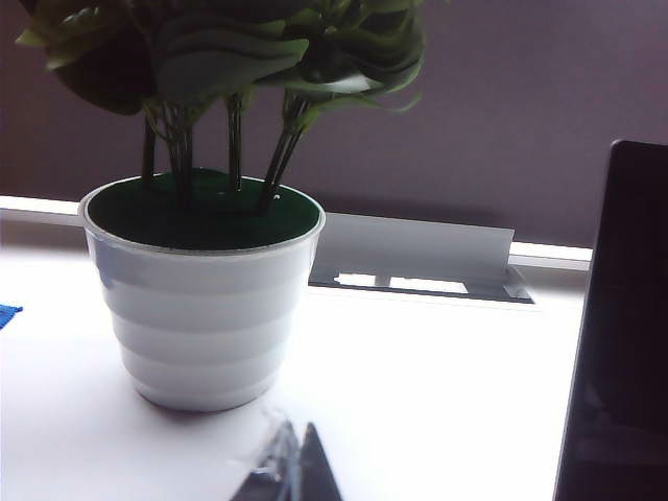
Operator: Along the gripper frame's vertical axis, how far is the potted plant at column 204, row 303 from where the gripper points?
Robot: The gripper's vertical error to the potted plant at column 204, row 303, expressed in its own frame, is 84 mm down.
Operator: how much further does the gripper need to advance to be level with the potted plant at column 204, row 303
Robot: 166 mm.
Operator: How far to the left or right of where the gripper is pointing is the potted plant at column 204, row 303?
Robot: Roughly 75 mm to the left for the potted plant at column 204, row 303.
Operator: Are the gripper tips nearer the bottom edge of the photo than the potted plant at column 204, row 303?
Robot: Yes.
